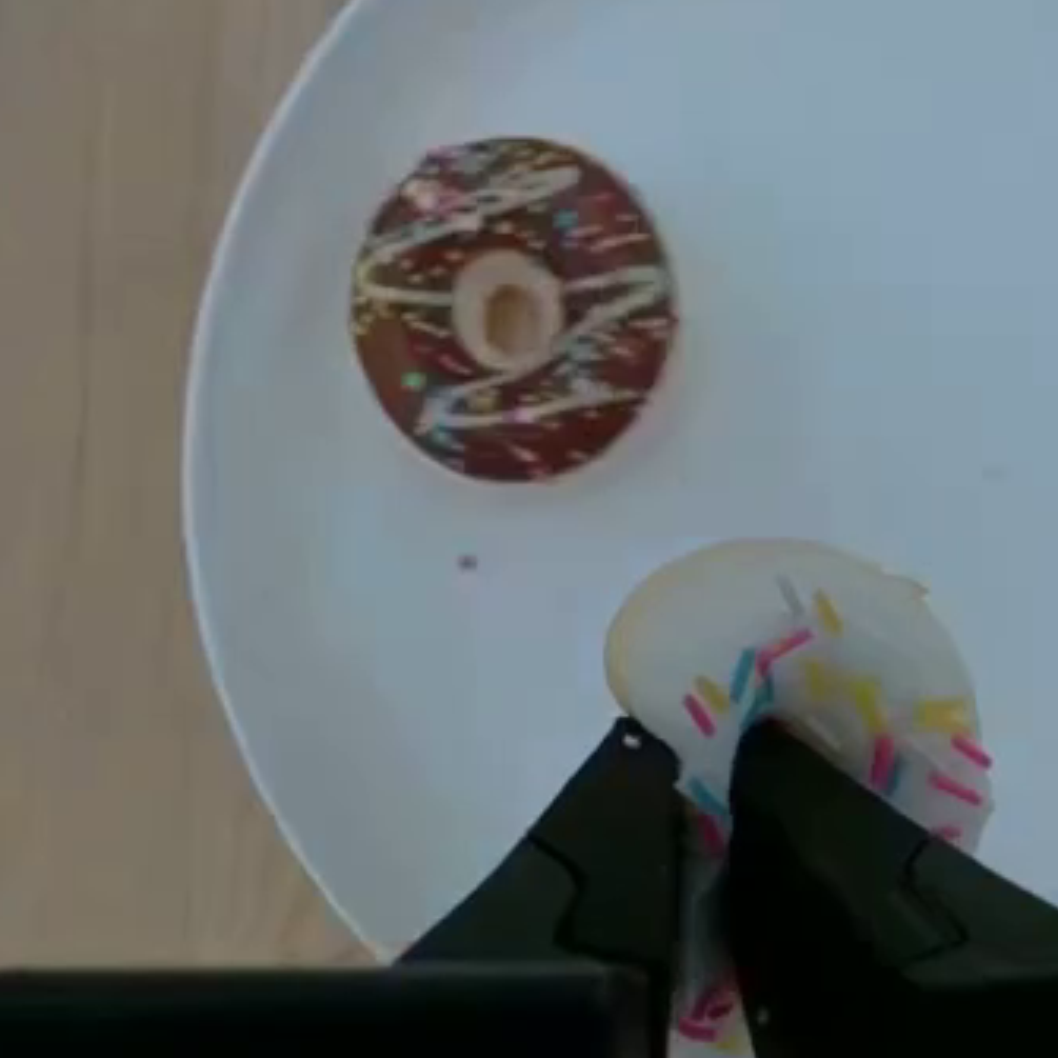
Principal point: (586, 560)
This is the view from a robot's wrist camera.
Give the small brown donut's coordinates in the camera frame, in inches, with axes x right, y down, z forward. [-0.4, -1.5, 5.5]
